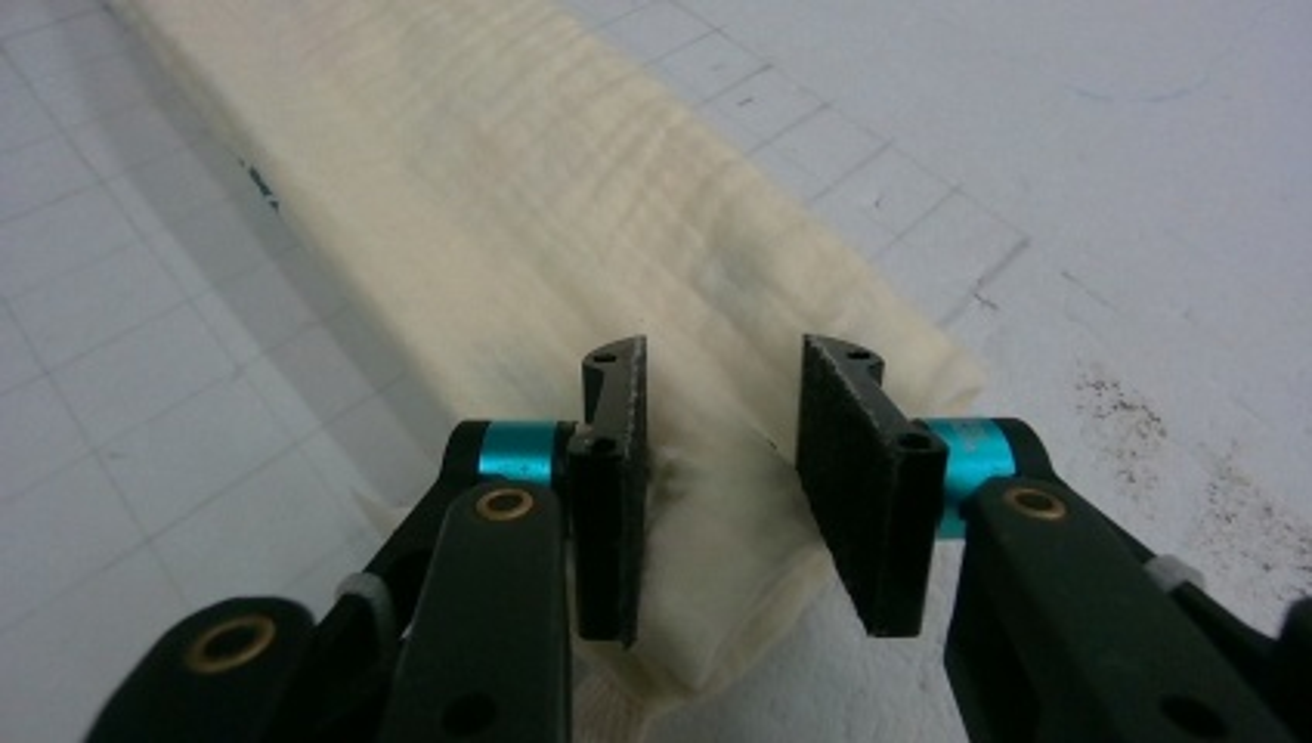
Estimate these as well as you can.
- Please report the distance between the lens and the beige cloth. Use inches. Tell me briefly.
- 5.4 inches, roughly.
